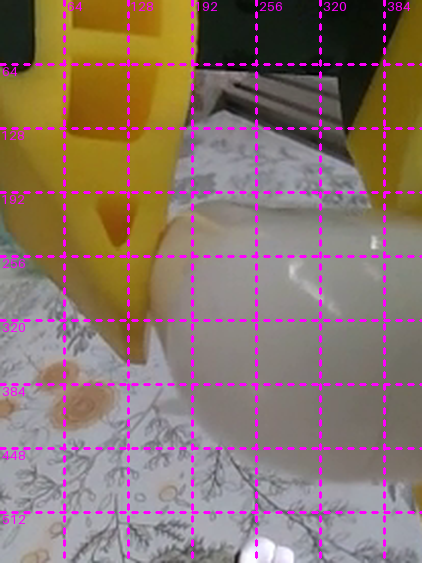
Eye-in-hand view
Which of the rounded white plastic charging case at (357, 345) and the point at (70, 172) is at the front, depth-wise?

the rounded white plastic charging case at (357, 345)

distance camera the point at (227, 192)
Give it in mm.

about 622 mm

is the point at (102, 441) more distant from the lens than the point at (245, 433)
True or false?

true

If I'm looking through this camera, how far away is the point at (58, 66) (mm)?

about 95 mm

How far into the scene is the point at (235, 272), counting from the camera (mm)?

about 63 mm

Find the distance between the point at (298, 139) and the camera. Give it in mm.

about 676 mm

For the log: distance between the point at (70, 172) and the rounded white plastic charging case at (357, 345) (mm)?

about 49 mm

